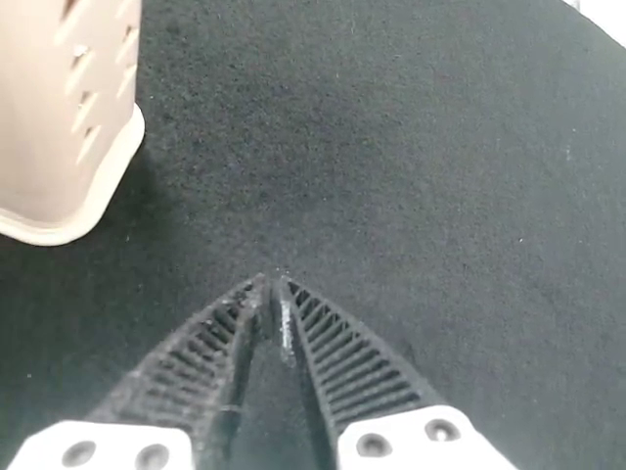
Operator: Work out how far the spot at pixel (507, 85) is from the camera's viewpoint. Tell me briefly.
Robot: 33.4 centimeters or so.
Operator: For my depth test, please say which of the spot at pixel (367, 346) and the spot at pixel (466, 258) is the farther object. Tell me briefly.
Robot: Farther: the spot at pixel (466, 258)
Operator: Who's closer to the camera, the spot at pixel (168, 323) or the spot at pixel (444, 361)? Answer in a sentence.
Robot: The spot at pixel (168, 323) is the nearer one.
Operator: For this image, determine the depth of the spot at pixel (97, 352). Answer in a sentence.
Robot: It's about 17.8 centimeters away.
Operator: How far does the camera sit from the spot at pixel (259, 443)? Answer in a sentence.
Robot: Its depth is about 18.6 centimeters.
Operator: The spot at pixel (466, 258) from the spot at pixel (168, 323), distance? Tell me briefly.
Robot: approx 16.7 centimeters
